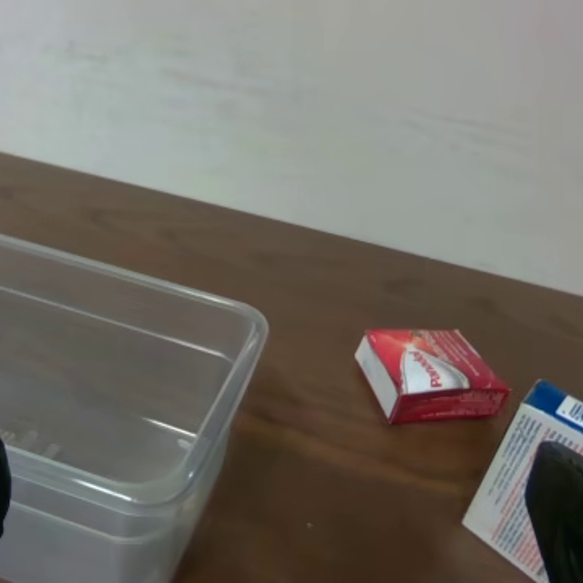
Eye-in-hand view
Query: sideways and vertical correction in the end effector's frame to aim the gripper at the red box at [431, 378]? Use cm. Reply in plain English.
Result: The gripper should go 10.8 centimeters right and 12.9 centimeters down.
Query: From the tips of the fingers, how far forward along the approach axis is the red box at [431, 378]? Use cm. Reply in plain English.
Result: 22.4 centimeters along the approach axis.
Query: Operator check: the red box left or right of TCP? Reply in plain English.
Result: Right.
